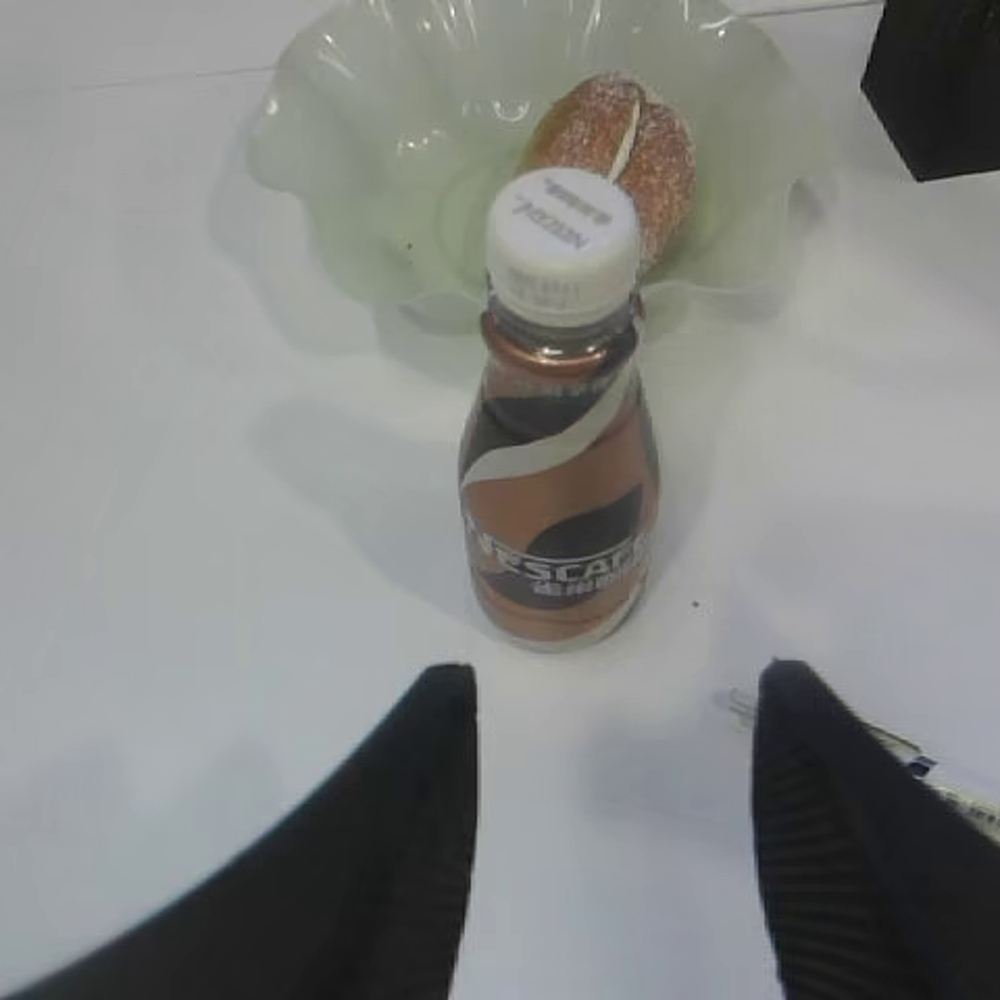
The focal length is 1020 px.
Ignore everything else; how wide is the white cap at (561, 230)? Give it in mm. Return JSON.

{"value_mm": 31}

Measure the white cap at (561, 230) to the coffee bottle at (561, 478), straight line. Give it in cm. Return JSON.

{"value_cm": 6.8}

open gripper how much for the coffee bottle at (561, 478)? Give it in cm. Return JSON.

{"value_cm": 4.3}

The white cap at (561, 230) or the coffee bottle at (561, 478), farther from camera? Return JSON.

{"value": "coffee bottle"}

